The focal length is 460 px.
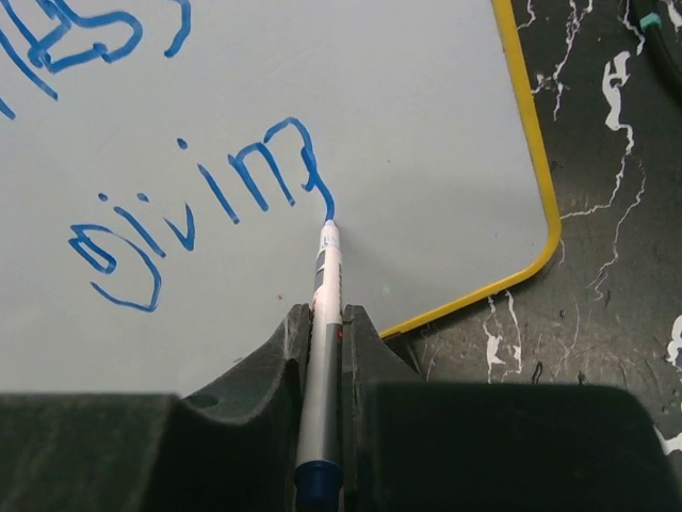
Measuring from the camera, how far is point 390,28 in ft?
0.50

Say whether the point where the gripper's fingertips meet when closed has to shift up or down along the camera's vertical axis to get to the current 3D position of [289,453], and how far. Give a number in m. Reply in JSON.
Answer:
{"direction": "down", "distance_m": 0.019}

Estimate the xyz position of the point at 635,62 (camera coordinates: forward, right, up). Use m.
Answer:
(0.264, 0.172, 0.113)

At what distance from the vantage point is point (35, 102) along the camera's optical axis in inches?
6.40

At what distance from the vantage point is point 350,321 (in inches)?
4.86

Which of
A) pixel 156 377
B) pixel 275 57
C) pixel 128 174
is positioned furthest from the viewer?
pixel 156 377

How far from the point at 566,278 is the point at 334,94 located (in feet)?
0.52

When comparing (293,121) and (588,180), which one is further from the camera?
(588,180)

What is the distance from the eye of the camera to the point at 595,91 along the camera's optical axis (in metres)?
0.27

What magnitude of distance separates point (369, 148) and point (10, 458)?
16.0 cm

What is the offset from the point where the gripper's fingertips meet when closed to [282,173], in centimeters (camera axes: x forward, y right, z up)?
(3.3, -1.9, 5.1)

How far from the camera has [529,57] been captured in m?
0.29

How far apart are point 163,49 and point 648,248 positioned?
240 mm

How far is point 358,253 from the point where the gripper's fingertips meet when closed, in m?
0.06

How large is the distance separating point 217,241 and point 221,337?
5.7cm

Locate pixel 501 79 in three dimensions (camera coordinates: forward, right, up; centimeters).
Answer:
(16.4, 5.8, 6.3)

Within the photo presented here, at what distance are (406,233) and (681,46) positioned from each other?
0.678 feet

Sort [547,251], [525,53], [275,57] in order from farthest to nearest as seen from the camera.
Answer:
1. [525,53]
2. [547,251]
3. [275,57]

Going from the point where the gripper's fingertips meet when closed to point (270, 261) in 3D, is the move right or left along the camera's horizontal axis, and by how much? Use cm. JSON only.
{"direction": "left", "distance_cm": 2.7}

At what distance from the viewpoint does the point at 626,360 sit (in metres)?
0.22

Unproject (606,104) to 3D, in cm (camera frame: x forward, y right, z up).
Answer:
(26.2, 15.4, 8.8)

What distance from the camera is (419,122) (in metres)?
0.17

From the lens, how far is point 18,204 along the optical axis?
183 mm

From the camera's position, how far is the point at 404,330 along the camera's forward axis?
0.24 metres

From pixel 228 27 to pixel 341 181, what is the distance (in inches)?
2.65

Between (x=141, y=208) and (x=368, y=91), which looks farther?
(x=141, y=208)

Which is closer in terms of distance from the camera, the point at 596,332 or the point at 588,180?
the point at 596,332
